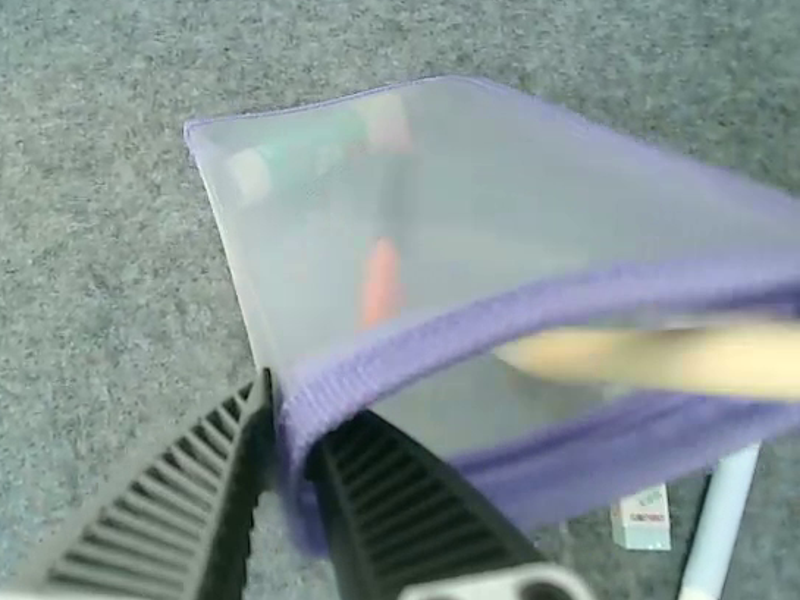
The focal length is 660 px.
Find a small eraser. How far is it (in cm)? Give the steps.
Pixel: (642, 518)
Edge pixels: (612, 517), (668, 517)
Apparent span = 668 - 612 = 56 px
Physical span ≈ 2.0 cm
Distance = focal length · physical span / apparent span = 660 · 2.0 / 56 = 23.6 cm
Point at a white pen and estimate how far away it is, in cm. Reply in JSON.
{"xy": [720, 542], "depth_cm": 24.6}
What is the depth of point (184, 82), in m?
0.306
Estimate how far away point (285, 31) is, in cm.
31.0
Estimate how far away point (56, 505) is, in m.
0.263
